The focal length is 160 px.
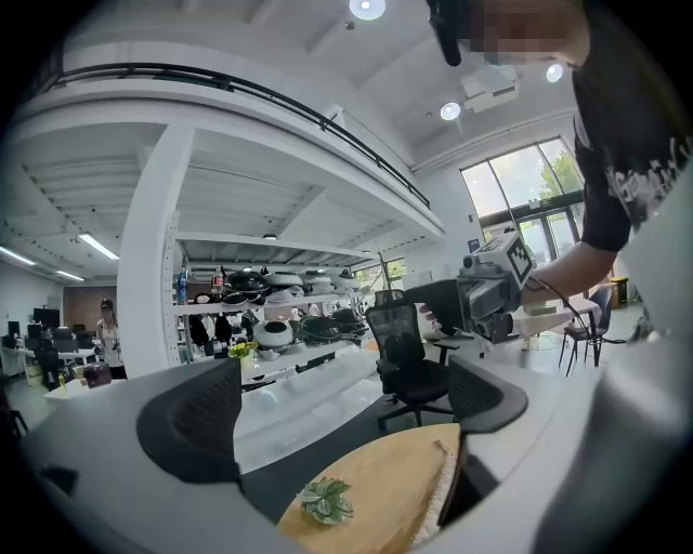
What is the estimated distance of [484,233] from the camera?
3508mm

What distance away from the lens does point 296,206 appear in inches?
89.98

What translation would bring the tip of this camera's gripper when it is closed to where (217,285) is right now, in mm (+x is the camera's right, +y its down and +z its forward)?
(-808, -22, 722)

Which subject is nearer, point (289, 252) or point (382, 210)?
point (289, 252)

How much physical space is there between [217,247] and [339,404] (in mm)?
1877

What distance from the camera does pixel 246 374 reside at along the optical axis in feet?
2.657

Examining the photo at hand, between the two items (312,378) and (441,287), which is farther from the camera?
(312,378)

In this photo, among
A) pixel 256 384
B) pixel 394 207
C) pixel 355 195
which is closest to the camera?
pixel 256 384

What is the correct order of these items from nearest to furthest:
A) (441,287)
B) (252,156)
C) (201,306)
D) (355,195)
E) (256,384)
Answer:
(441,287)
(201,306)
(252,156)
(256,384)
(355,195)

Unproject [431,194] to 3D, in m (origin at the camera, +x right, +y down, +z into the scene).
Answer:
(2.441, -2.566, 4.272)

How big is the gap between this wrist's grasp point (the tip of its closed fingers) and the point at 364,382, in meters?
2.327

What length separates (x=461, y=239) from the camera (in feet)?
12.462

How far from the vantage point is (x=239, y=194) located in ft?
5.770

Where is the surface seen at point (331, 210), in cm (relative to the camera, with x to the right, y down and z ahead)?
(-30.0, -117.5, 263.0)

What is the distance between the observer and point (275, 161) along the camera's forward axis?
1.185 metres

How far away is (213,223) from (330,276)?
7.550 feet

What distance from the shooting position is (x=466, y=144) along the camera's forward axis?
118.99 inches

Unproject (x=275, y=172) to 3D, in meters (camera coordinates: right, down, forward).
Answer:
(-0.843, -1.225, 1.577)

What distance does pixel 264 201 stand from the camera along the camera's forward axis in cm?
204.5

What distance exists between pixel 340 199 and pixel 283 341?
6.943ft

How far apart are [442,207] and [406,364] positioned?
14.842 ft

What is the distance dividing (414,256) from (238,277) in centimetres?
471.8

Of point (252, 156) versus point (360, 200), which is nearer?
point (252, 156)

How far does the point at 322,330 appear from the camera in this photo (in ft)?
4.651

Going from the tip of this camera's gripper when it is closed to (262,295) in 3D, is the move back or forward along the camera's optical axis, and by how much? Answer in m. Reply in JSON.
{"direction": "forward", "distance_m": 0.809}

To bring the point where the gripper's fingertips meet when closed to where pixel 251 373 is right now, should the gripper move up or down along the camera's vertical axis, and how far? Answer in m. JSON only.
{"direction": "down", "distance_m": 0.521}

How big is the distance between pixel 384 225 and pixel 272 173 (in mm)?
2438
